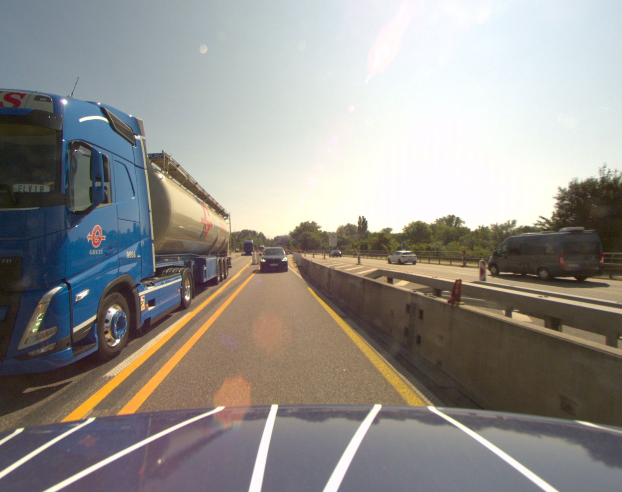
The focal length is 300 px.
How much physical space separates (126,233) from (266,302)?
5478 millimetres

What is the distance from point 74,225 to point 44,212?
371 mm

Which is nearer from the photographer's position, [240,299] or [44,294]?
[44,294]

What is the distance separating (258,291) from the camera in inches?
461

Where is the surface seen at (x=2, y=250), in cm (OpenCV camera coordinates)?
(-317, 4, 278)

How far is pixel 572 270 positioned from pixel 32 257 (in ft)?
63.9

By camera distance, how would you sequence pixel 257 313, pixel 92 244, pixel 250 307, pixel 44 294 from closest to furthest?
pixel 44 294
pixel 92 244
pixel 257 313
pixel 250 307

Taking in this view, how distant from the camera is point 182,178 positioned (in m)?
8.27

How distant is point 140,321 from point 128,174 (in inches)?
97.3

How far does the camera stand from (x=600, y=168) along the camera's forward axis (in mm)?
24058

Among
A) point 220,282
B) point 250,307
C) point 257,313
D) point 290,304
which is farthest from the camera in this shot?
point 220,282

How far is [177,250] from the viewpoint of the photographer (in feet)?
26.9

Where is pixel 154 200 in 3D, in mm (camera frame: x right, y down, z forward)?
(-3472, -1009, 6384)

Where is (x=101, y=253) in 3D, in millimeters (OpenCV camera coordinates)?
(-2810, 99, 3771)

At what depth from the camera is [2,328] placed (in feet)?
9.14

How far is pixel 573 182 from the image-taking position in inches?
972

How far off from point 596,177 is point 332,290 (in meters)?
24.2

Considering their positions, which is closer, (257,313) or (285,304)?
(257,313)

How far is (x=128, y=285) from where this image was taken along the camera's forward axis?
4.47 meters

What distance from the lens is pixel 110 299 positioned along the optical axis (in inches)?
184

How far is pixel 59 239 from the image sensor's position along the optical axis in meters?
3.04

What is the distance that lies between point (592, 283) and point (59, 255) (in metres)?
21.7
